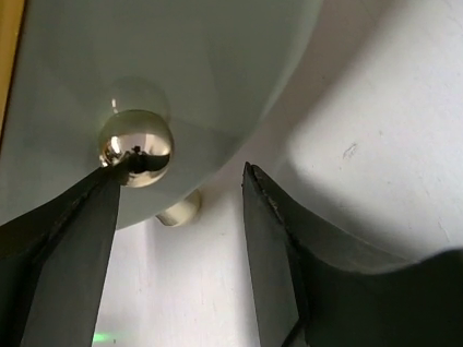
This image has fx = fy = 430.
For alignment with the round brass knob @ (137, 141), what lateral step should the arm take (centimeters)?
left: 1.1 cm

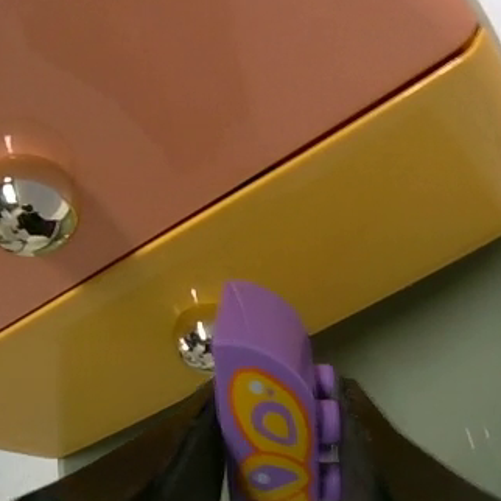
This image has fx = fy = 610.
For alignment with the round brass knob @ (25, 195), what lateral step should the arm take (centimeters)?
left: 5.7 cm

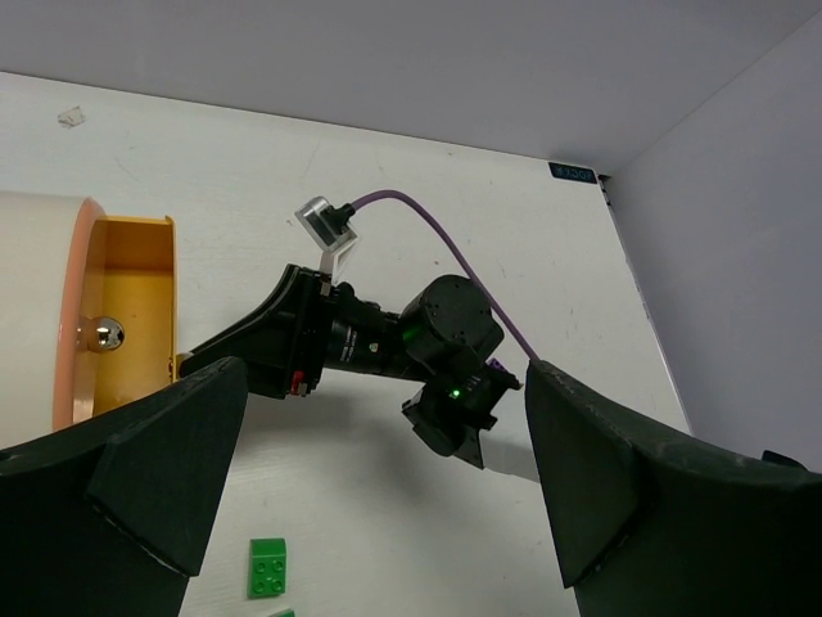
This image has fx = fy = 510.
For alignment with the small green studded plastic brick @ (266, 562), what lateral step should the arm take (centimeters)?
left: 12.0 cm

